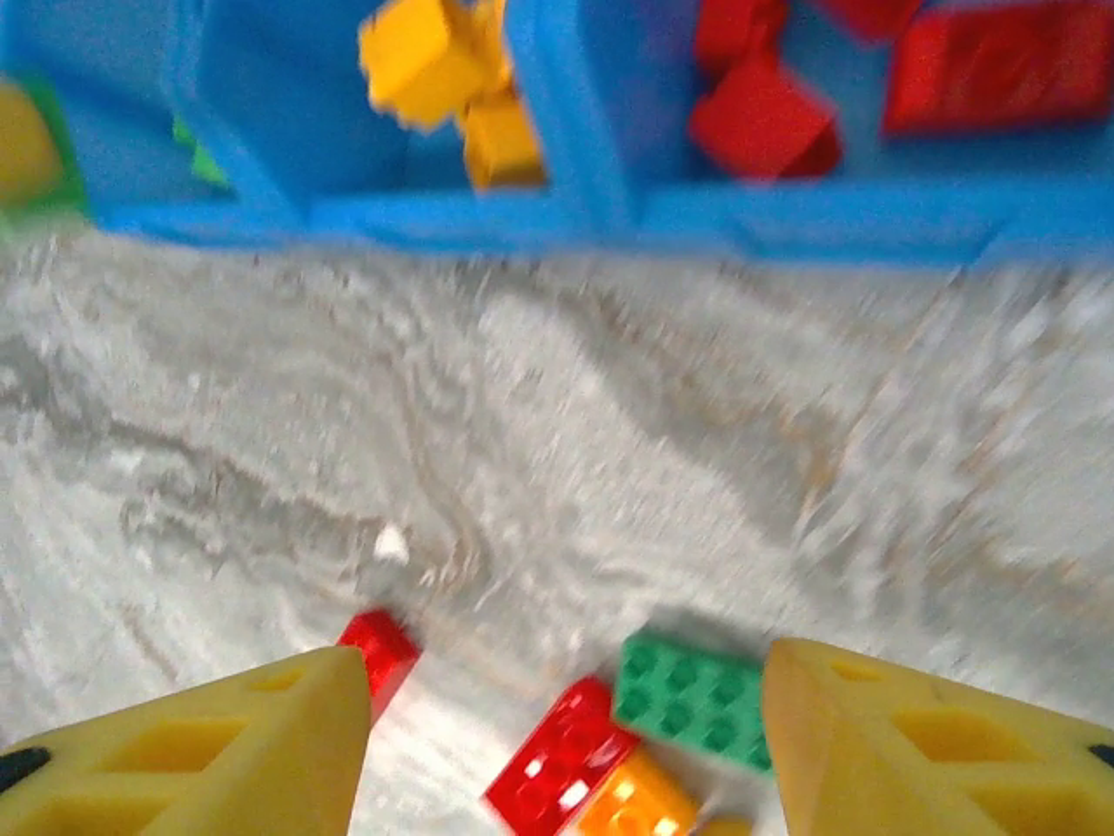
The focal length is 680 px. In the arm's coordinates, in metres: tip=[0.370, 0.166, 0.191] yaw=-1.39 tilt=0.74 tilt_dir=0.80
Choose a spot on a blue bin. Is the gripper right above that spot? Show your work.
Blue bin: at (1022, 195)
Where the gripper would land: (789, 571)
Gap right in the picture ~ 0.073 m
Gap up in the picture ~ 0.098 m
Picture right, in the arm's axes = (cos(yaw), sin(yaw)) = (cos(-1.39), sin(-1.39)) = (0.180, -0.984)
Picture up, in the arm's axes = (-sin(yaw), cos(yaw)) = (0.984, 0.180)
Move = gap right * picture right + gap up * picture up = 0.073 * (0.180, -0.984) + 0.098 * (0.984, 0.180) = (0.110, -0.054) m
Target = tip + move = (0.370, 0.166) + (0.110, -0.054) = (0.480, 0.112) m
Distance to move = sqrt(0.110**2 + (-0.054)**2) = 0.123 m
Lined up (within 0.02 m)? 0.123 >= 0.02, so no
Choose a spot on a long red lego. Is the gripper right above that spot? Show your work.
Long red lego: at (575, 748)
Where the gripper would land: (789, 571)
Gap right in the picture ~ -0.079 m
Gap up in the picture ~ -0.066 m
Picture right, in the arm's axes = (cos(yaw), sin(yaw)) = (cos(-1.39), sin(-1.39)) = (0.180, -0.984)
Picture up, in the arm's axes = (-sin(yaw), cos(yaw)) = (0.984, 0.180)
Move = gap right * picture right + gap up * picture up = -0.079 * (0.180, -0.984) + (-0.066) * (0.984, 0.180) = (-0.079, 0.066) m
Target = tip + move = (0.370, 0.166) + (-0.079, 0.066) = (0.291, 0.232) m
Distance to move = sqrt((-0.079)**2 + 0.066**2) = 0.103 m
Lined up (within 0.02 m)? 0.103 >= 0.02, so no
